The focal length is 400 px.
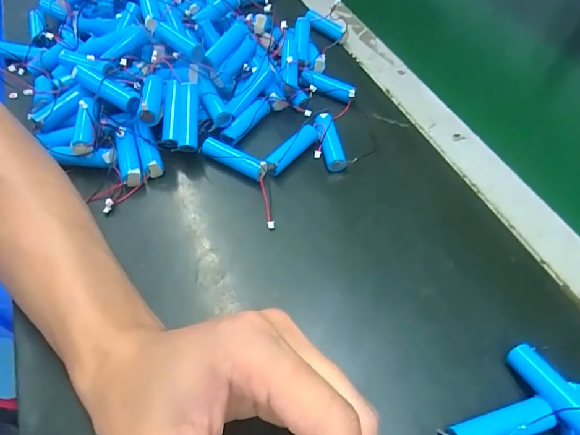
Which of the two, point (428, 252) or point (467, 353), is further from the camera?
point (428, 252)

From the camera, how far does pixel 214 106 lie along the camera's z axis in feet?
0.983

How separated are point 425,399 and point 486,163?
7.24 inches

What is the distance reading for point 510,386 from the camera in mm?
217

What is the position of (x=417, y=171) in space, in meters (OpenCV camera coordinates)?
(0.095, -0.035, 0.298)

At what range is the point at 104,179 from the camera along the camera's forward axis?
28.6cm

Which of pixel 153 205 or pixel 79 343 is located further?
pixel 153 205

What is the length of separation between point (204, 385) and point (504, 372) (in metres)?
0.170

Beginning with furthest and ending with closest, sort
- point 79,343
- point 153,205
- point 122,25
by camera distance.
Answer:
point 122,25, point 153,205, point 79,343

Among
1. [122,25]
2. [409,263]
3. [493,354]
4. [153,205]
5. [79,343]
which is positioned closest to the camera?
[79,343]

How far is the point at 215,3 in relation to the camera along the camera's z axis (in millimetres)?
328

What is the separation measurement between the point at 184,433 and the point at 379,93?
302 mm

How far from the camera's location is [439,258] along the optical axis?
0.835ft

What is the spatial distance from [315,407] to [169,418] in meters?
0.048

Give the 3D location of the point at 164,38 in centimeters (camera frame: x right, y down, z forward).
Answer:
(-10.1, -14.4, 31.4)

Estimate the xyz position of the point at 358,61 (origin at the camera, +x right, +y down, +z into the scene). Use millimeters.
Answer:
(66, -150, 379)

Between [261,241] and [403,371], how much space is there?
115 millimetres

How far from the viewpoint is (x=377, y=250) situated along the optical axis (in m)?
0.259

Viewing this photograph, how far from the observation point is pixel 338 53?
0.397 meters

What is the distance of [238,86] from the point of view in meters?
0.336

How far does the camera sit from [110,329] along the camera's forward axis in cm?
18.0

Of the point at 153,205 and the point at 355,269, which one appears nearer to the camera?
the point at 355,269

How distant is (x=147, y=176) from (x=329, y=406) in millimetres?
212
